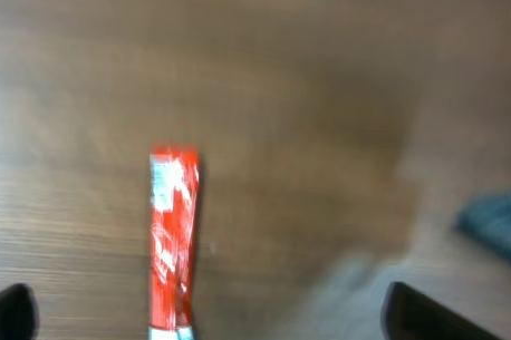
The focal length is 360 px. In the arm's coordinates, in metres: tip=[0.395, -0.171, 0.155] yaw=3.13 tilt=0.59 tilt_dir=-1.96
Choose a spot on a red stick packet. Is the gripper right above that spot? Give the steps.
Red stick packet: at (173, 162)
Going straight down, the gripper lands at: (154, 242)
Offset right in the image ≈ 0.011 m
Offset up in the image ≈ 0.055 m
Image right, in the arm's axes = (cos(yaw), sin(yaw)) = (cos(3.13), sin(3.13)) = (-1.000, 0.012)
Image up, in the arm's axes = (-sin(yaw), cos(yaw)) = (-0.012, -1.000)
Move = offset right × image right + offset up × image up = 0.011 × (-1.000, 0.012) + 0.055 × (-0.012, -1.000) = (-0.012, -0.055) m
Goal = tip + move = (0.395, -0.171) + (-0.012, -0.055) = (0.383, -0.226) m
Distance to move = √((-0.012)² + (-0.055)²) = 0.056 m
Lined up (within 0.02 m)? 0.056 ≥ 0.02, so no
